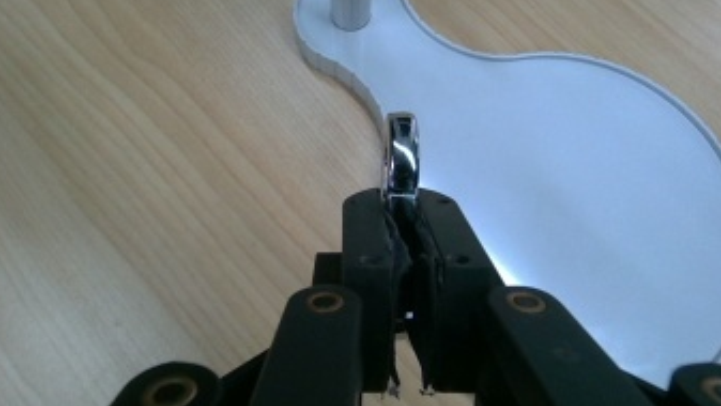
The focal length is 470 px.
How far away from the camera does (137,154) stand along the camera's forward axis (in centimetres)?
23.0

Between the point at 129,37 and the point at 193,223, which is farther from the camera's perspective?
the point at 129,37

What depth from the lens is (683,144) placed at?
22.0 centimetres

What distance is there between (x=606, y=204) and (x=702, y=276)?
0.168 ft

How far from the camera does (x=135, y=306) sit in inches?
8.43

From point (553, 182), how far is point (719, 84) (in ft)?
0.370

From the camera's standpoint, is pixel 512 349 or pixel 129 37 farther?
pixel 129 37

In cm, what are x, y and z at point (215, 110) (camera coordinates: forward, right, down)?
(23.6, -7.4, -4.7)

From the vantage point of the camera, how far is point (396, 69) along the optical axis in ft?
0.746

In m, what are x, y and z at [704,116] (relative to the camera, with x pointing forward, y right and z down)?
(0.236, 0.175, -0.044)

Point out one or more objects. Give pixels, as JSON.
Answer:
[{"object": "small shiny metal ring", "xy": [401, 157]}]

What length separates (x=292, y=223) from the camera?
0.223 m

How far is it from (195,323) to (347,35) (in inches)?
6.19

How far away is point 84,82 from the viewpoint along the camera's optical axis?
9.40 inches

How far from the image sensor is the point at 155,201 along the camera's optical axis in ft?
0.738

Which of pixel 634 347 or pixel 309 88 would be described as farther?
pixel 309 88

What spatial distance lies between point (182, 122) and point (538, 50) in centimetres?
18.8

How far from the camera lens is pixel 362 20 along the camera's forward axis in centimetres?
22.9
